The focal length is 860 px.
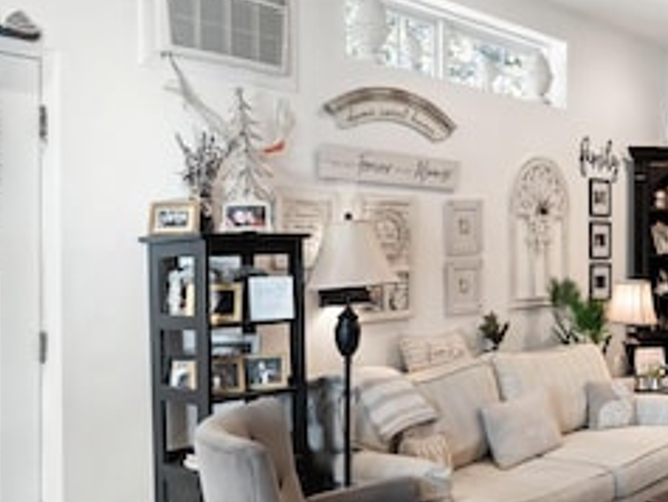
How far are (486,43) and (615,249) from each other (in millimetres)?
1800

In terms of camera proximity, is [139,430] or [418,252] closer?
[139,430]

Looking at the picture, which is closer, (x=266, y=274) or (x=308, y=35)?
(x=266, y=274)

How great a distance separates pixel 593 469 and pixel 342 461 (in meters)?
1.12

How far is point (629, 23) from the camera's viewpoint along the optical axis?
5800mm

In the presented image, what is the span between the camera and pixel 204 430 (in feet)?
8.17

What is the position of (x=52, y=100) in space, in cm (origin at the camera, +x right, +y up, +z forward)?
(-97, 53, 342)

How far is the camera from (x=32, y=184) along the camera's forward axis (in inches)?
135

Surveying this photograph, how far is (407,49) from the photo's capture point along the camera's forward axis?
15.6ft

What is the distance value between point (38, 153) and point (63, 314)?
0.58 metres

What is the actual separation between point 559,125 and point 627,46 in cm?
112

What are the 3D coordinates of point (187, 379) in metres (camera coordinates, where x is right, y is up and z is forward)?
(-0.52, -0.49, 3.41)

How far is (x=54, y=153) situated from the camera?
11.2ft

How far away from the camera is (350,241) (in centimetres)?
356

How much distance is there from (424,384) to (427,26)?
6.80ft

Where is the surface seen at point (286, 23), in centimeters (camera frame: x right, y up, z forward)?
(-18, 101, 403)

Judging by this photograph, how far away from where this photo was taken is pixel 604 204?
19.1 feet

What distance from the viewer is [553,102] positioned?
5.58 meters

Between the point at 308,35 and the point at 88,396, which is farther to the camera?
the point at 308,35

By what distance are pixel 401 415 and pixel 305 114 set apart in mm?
1468

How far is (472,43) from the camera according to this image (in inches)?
202
